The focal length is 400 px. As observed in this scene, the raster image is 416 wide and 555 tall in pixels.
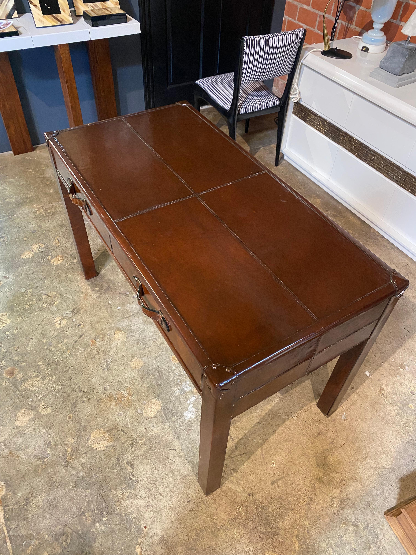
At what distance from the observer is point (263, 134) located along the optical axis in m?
3.23

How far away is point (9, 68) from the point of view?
2428mm

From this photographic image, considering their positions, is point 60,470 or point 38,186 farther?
point 38,186

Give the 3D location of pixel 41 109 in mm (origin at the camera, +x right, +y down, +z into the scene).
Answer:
(-1183, -1197, 2814)

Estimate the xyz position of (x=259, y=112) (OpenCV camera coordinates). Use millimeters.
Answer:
(333, -1071, 2568)

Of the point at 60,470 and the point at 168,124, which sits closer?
the point at 60,470

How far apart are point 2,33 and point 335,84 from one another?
6.17 ft

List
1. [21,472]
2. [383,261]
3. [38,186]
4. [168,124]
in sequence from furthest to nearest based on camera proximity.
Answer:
[38,186]
[168,124]
[21,472]
[383,261]

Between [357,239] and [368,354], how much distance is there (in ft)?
2.87

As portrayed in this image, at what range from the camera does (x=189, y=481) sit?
1427 mm

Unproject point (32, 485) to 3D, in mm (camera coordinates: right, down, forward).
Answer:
(-621, 736, 1399)

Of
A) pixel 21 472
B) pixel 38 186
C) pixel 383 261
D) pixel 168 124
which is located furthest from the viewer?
pixel 38 186

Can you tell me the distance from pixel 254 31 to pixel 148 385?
290 cm

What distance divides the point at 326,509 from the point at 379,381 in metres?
0.61

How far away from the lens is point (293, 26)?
3.04 meters

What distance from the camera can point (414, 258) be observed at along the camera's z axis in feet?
7.52

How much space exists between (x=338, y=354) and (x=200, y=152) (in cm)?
94

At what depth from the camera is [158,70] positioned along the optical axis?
9.75ft

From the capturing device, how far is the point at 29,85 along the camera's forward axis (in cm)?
267

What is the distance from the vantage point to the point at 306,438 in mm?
1557

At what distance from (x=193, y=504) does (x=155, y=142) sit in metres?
1.39

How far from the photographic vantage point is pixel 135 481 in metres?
1.42
